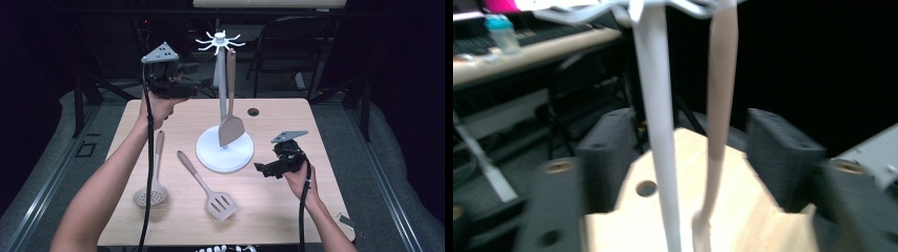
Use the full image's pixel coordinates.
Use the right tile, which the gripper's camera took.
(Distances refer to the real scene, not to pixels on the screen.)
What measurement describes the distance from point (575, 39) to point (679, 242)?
1.292 meters

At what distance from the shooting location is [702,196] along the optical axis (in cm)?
51.8

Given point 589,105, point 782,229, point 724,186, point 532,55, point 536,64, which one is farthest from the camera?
point 589,105

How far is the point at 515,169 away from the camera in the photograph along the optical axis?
1.478 meters

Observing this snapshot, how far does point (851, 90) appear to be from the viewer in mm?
1034

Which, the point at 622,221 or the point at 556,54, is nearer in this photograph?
the point at 622,221

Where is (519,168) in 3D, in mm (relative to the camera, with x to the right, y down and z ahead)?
(-1023, 274, 1495)

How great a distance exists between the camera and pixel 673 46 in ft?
4.860

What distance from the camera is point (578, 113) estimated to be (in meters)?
1.203

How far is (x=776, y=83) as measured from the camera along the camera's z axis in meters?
1.225

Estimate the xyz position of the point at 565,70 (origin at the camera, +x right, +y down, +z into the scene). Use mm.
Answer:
(-438, -222, 916)

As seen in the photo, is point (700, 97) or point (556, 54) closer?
point (556, 54)

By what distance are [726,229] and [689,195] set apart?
0.110 meters

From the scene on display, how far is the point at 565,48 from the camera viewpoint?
1.136 m

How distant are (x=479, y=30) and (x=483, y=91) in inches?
27.36

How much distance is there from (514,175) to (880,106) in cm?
200.7

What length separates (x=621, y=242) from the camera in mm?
436
